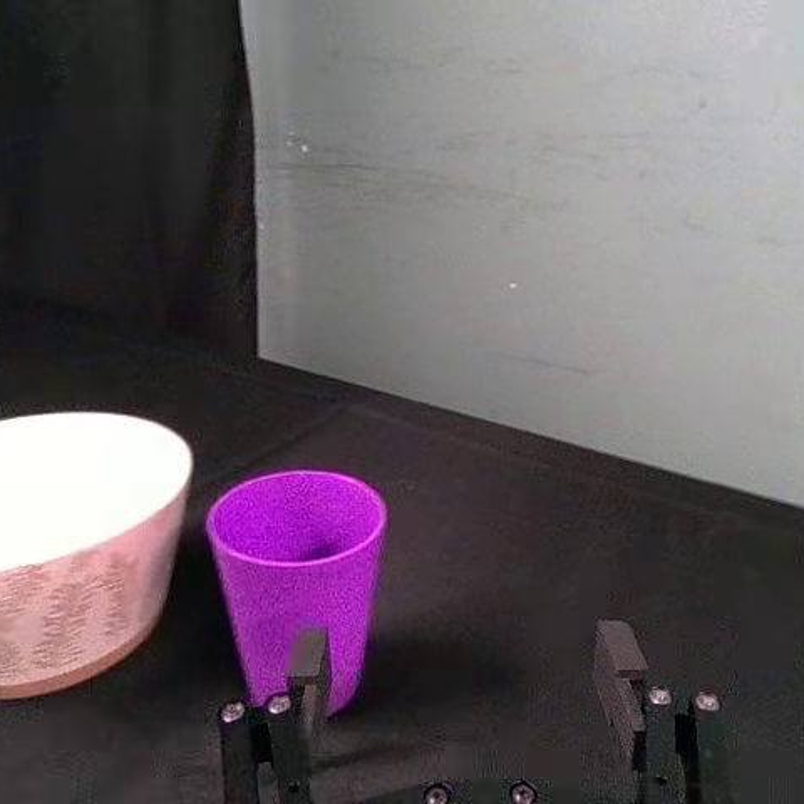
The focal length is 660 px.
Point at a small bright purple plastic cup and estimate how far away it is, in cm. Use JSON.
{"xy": [293, 535], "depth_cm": 27.4}
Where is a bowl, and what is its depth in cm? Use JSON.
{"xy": [34, 526], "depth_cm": 32.1}
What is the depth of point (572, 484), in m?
0.44
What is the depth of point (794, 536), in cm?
39.2
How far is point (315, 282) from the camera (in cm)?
94.7
